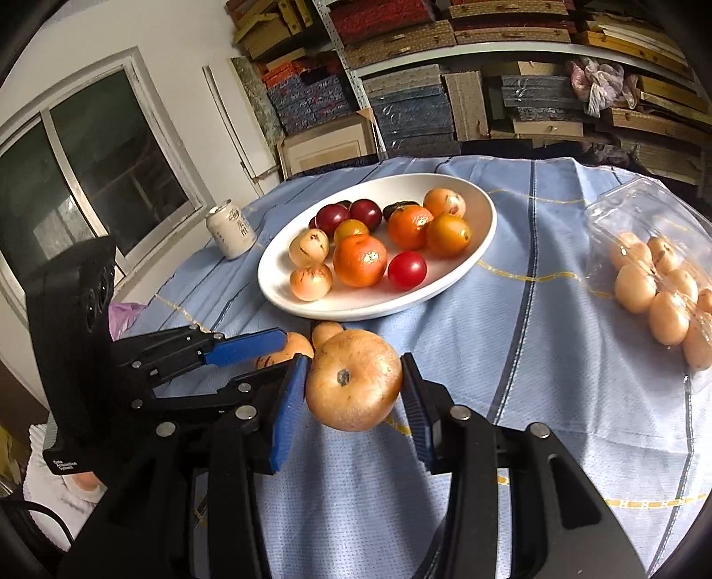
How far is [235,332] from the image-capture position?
27.9 centimetres

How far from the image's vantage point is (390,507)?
0.115 metres

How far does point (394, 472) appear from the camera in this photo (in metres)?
0.131

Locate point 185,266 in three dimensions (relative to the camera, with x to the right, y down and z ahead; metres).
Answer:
(-0.374, -0.061, 0.535)

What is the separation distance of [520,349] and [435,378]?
0.208 ft

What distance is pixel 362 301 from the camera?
0.235m

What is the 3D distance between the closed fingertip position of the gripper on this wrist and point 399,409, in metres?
0.056

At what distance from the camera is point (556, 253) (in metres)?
0.194

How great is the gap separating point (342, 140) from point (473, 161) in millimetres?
1068

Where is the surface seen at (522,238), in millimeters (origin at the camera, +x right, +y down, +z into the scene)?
(172, -55, 233)

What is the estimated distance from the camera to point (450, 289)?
0.699ft

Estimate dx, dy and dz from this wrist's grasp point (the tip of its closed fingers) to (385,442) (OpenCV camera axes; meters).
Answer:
(0.019, 0.054, 0.018)

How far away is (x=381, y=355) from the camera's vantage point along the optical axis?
0.110 m

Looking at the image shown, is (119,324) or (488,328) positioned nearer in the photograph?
(488,328)

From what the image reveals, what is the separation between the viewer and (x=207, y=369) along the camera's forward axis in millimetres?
251

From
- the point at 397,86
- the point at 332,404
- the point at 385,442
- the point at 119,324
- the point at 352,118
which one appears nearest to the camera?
the point at 332,404

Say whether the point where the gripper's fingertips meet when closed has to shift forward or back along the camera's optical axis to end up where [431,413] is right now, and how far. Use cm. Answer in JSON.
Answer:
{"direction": "back", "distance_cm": 5.1}

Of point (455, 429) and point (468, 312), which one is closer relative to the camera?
point (455, 429)

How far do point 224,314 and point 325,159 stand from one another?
1.327 metres

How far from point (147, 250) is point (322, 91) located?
4.233ft

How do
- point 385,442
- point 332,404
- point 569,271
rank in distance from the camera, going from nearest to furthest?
1. point 332,404
2. point 385,442
3. point 569,271

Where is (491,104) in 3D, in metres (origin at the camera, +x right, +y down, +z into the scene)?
(0.676, -0.911, 0.961)

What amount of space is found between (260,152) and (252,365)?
1.632 metres

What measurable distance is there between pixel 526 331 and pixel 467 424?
0.131 m

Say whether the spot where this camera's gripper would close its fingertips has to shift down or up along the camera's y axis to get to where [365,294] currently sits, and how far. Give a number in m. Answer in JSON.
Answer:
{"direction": "up", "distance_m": 0.035}

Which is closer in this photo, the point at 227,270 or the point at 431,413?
the point at 431,413

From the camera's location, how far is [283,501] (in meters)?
0.133
